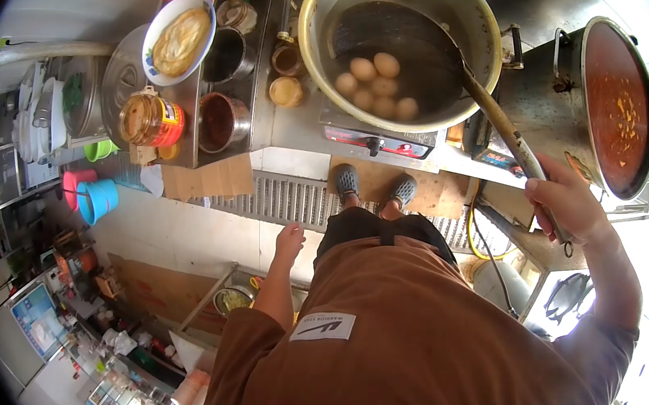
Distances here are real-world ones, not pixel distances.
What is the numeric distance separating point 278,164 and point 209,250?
0.804 meters

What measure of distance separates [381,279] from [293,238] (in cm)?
33.4

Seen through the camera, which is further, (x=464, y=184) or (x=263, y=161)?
(x=263, y=161)

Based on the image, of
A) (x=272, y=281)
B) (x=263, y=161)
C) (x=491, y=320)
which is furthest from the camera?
(x=263, y=161)

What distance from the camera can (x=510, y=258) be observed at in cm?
122.0

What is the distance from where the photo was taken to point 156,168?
1521 mm

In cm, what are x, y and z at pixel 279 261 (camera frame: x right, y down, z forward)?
(-10.6, 13.6, 56.6)

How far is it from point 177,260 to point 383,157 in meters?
1.799

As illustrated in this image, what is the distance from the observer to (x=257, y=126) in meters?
0.606

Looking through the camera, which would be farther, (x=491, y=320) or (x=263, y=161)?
(x=263, y=161)

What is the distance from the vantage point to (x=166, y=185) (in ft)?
4.942

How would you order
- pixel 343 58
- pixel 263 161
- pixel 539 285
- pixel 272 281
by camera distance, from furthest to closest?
pixel 263 161
pixel 539 285
pixel 272 281
pixel 343 58

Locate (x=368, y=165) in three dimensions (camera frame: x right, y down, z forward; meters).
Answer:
(0.227, -0.195, 1.286)

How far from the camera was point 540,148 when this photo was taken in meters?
0.374

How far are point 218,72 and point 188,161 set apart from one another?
0.944 ft

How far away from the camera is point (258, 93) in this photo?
56.2 cm

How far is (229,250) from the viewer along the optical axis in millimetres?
1564

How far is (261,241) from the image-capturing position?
1.500m

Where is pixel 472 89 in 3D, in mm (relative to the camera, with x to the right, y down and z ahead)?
(213, -164, 291)

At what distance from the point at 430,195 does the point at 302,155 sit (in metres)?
0.708

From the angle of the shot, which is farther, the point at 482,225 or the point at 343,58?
the point at 482,225

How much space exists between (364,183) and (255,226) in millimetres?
698

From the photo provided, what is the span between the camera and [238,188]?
1.430 meters
